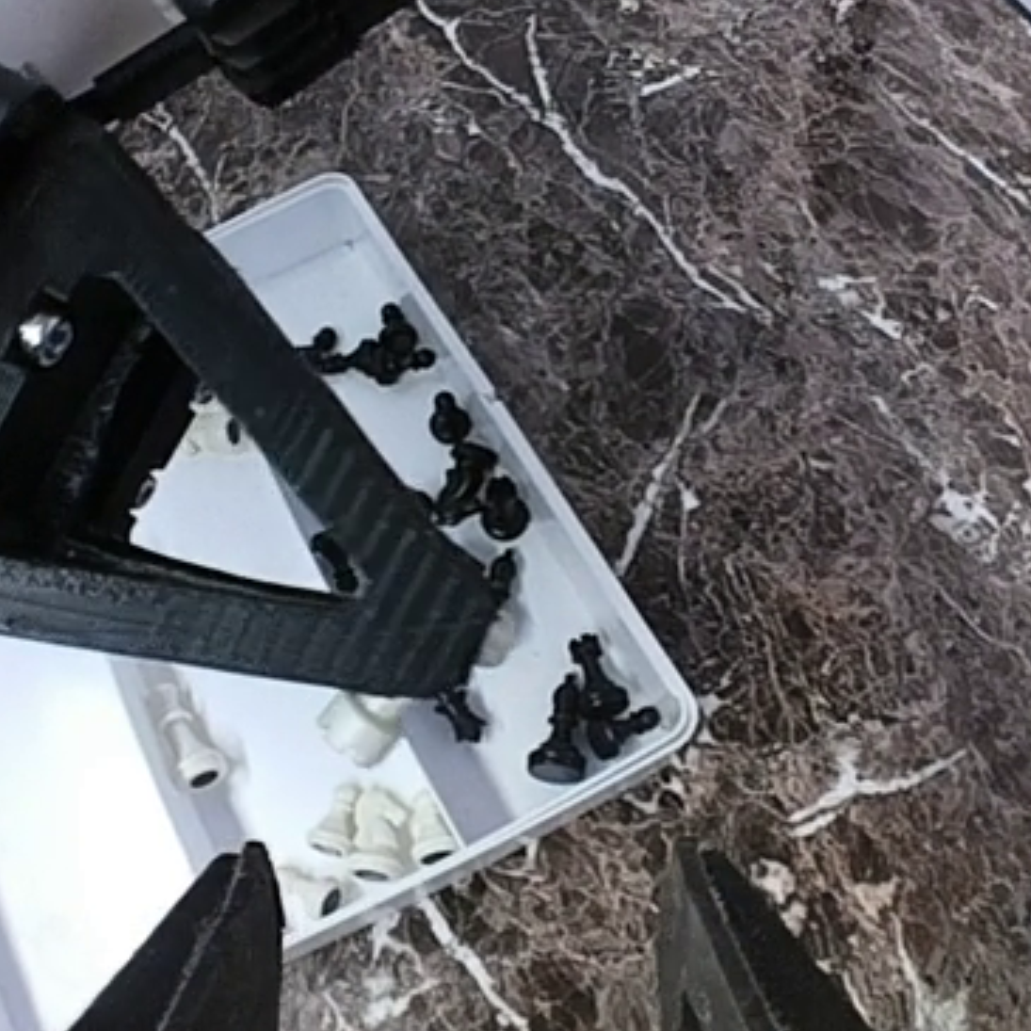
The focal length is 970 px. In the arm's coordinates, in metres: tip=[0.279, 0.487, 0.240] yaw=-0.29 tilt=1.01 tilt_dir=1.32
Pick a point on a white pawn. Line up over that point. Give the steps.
White pawn: at (374, 860)
Going straight down, the gripper lands at: (512, 934)
Error right in the picture ≈ -0.044 m
Error up in the picture ≈ 0.024 m
Picture right, in the arm's axes = (cos(yaw), sin(yaw)) = (cos(-0.29), sin(-0.29)) = (0.958, -0.286)
Picture up, in the arm's axes = (-sin(yaw), cos(yaw)) = (0.286, 0.958)
Move = error right × picture right + error up × picture up = -0.044 × (0.958, -0.286) + 0.024 × (0.286, 0.958) = (-0.035, 0.036) m
New position = tip + move = (0.279, 0.487) + (-0.035, 0.036) = (0.244, 0.523) m
Length of the move = √((-0.035)² + 0.036²) = 0.050 m
Lined up before moving (within 0.02 m)? 0.050 ≥ 0.02, so no
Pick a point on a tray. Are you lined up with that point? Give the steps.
Tray: at (35, 814)
Going straight down, the gripper lands at: (512, 934)
Error right in the picture ≈ -0.174 m
Error up in the picture ≈ 0.033 m
Picture right, in the arm's axes = (cos(yaw), sin(yaw)) = (cos(-0.29), sin(-0.29)) = (0.958, -0.286)
Picture up, in the arm's axes = (-sin(yaw), cos(yaw)) = (0.286, 0.958)
Move = error right × picture right + error up × picture up = -0.174 × (0.958, -0.286) + 0.033 × (0.286, 0.958) = (-0.157, 0.081) m
New position = tip + move = (0.279, 0.487) + (-0.157, 0.081) = (0.122, 0.568) m
Length of the move = √((-0.157)² + 0.081²) = 0.177 m
Lined up (within 0.02 m)? 0.177 ≥ 0.02, so no
